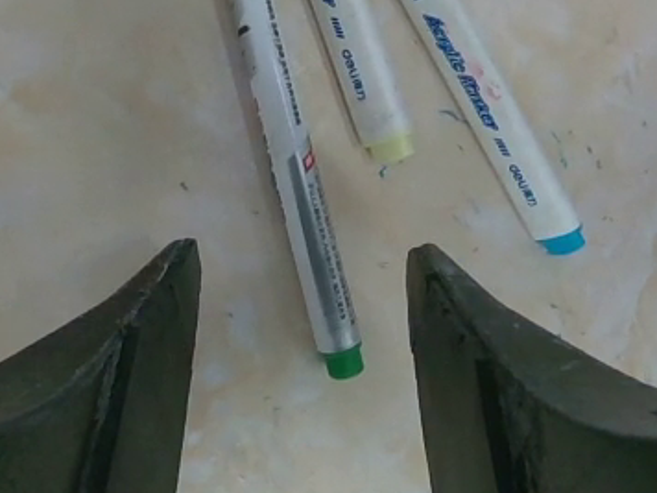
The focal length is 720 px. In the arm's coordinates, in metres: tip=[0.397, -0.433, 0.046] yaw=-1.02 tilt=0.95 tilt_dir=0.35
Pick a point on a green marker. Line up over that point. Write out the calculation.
Green marker: at (283, 135)
Where the gripper would land: (279, 255)
Error right in the picture ≈ -0.001 m
Error up in the picture ≈ 0.029 m
Picture right, in the arm's axes = (cos(yaw), sin(yaw)) = (cos(-1.02), sin(-1.02)) = (0.523, -0.852)
Picture up, in the arm's axes = (-sin(yaw), cos(yaw)) = (0.852, 0.523)
Move = error right × picture right + error up × picture up = -0.001 × (0.523, -0.852) + 0.029 × (0.852, 0.523) = (0.024, 0.016) m
Target = tip + move = (0.397, -0.433) + (0.024, 0.016) = (0.421, -0.417) m
Length of the move = √(0.024² + 0.016²) = 0.029 m
Already lined up (within 0.02 m)? 0.029 ≥ 0.02, so no
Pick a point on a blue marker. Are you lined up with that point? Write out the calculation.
Blue marker: at (477, 80)
Where the gripper would land: (279, 255)
Error right in the picture ≈ 0.048 m
Error up in the picture ≈ 0.043 m
Picture right, in the arm's axes = (cos(yaw), sin(yaw)) = (cos(-1.02), sin(-1.02)) = (0.523, -0.852)
Picture up, in the arm's axes = (-sin(yaw), cos(yaw)) = (0.852, 0.523)
Move = error right × picture right + error up × picture up = 0.048 × (0.523, -0.852) + 0.043 × (0.852, 0.523) = (0.062, -0.018) m
Target = tip + move = (0.397, -0.433) + (0.062, -0.018) = (0.459, -0.451) m
Length of the move = √(0.062² + (-0.018)²) = 0.065 m
Lined up (within 0.02 m)? 0.065 ≥ 0.02, so no
